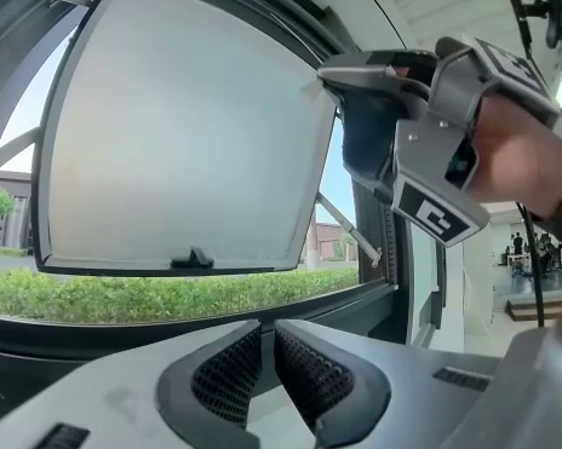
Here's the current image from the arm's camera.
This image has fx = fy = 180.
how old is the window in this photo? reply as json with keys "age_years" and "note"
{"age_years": null, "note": "can't tell the window's age from a photo"}
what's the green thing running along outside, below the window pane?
a leafy hedge
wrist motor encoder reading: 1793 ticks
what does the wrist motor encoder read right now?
the wrist motor encoder reads 1793 ticks.
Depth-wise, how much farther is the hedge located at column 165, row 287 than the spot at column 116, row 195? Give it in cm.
62
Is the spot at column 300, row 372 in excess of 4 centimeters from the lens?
Yes.
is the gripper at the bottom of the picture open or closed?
slightly open, nearly closed
